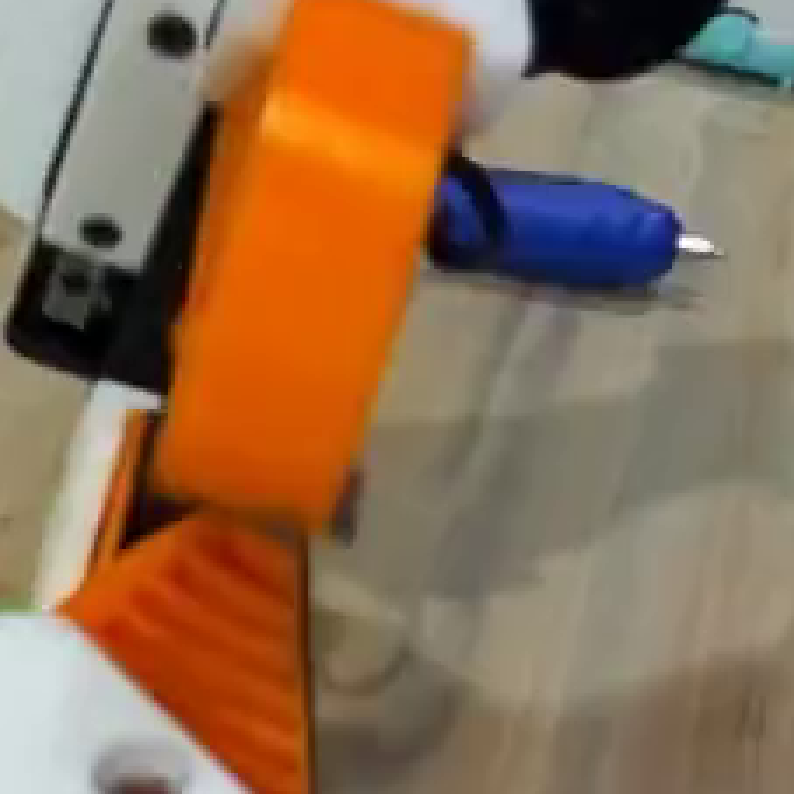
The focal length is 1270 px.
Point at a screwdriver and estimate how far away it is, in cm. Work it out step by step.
Position in the image: (582, 236)
Edge pixels: (566, 284), (583, 181)
Apparent span = sqrt((583 - 566)**2 + (284 - 181)**2) = 104 px
Actual span ~ 4.6 cm
Distance = focal length * actual span / apparent span = 1270 * 4.6 / 104 = 56.2 cm
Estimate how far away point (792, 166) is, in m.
0.717
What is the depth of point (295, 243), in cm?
12.2
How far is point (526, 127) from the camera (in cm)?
72.6
